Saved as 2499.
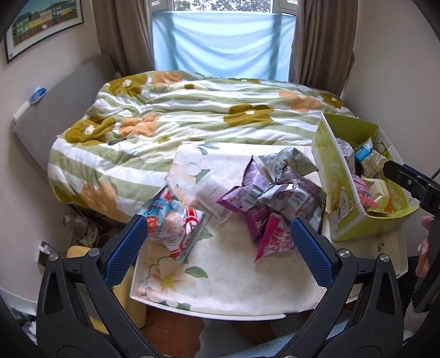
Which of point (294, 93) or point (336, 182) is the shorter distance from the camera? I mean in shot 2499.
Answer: point (336, 182)
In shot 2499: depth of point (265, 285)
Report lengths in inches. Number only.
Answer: 9.8
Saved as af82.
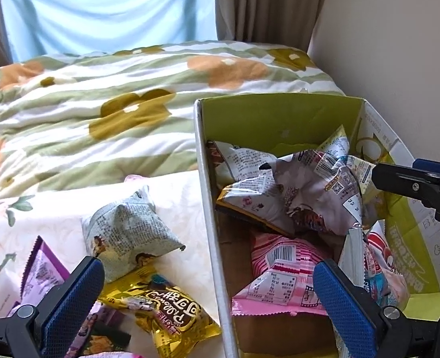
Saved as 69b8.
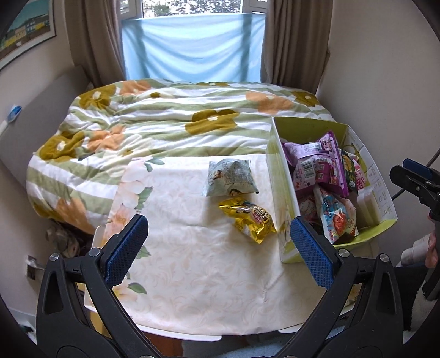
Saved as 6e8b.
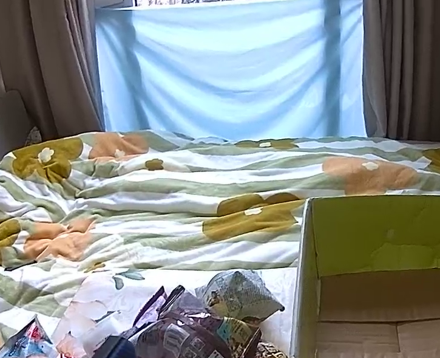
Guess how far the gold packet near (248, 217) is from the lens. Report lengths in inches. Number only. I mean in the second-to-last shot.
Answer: 12.0
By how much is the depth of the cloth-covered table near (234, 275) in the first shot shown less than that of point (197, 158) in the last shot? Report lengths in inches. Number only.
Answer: 43.4
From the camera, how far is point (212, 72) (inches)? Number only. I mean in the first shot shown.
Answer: 55.5
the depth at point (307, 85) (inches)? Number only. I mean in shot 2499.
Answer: 49.6
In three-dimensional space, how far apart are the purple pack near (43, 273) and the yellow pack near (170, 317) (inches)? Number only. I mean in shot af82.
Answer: 5.4
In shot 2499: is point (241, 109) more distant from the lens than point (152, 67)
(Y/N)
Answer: N.
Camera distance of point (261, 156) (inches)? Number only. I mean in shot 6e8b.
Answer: 52.0
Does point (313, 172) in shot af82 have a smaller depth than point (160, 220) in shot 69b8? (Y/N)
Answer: Y.
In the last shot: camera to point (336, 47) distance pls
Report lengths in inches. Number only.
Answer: 60.4
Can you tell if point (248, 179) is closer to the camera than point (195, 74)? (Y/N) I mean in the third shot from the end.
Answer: Y.
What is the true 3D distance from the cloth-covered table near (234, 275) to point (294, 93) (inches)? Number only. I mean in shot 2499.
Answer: 42.6
